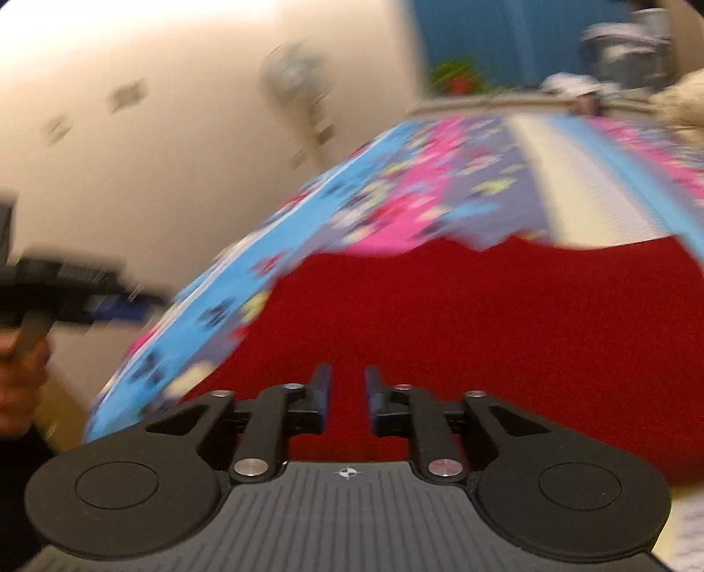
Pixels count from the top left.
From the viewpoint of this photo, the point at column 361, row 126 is 2066 mm away.
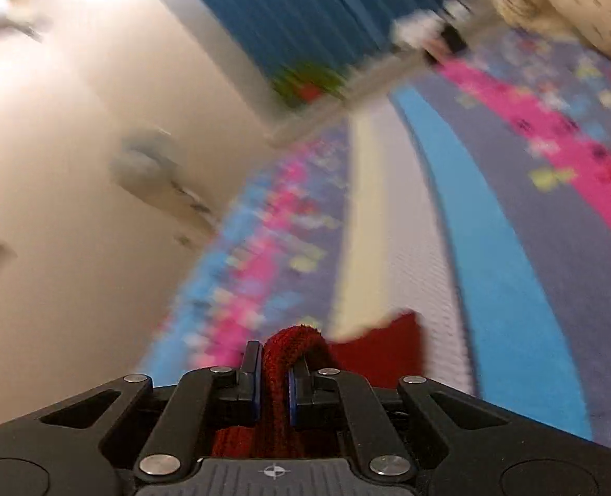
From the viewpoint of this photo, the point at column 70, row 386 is 1431 mm away.
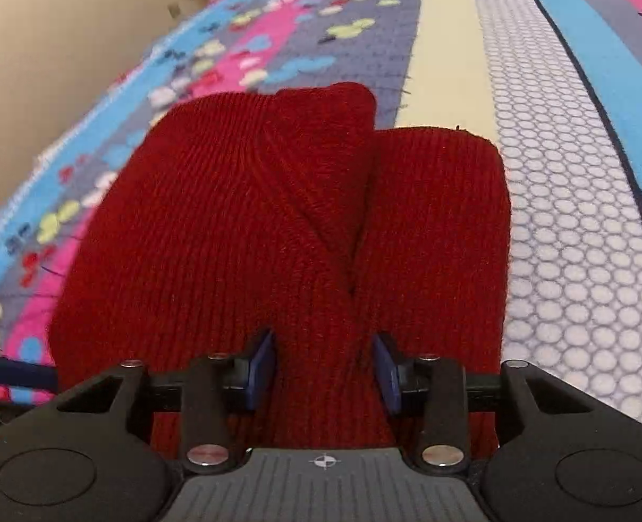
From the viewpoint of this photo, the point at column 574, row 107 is 304 mm away.
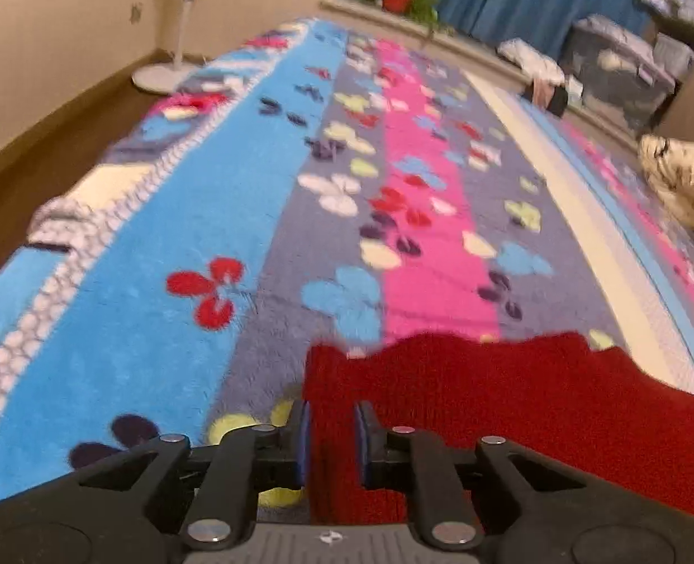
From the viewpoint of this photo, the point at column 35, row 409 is 169 mm away.
